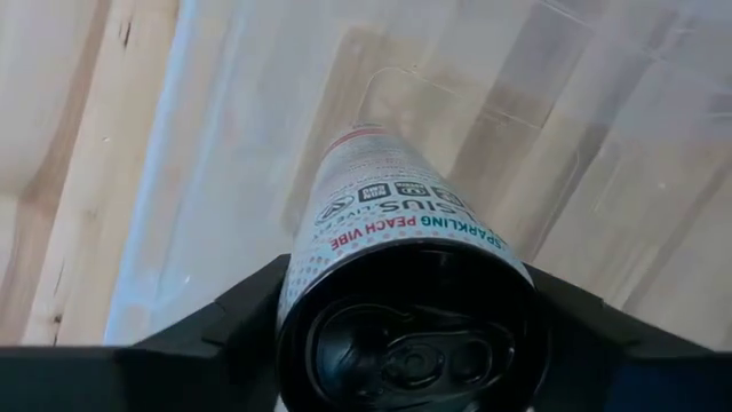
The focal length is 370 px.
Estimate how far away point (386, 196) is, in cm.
8.8
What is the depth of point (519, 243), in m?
0.264
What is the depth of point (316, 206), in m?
0.110
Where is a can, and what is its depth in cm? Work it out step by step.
Location: (413, 331)
Edges: (289, 267), (524, 267)
Apparent span = 524 − 289 = 235 px
Physical span ≈ 5.0 cm
Distance from the camera = focal length × physical span / apparent span = 370 × 5.0 / 235 = 7.9 cm
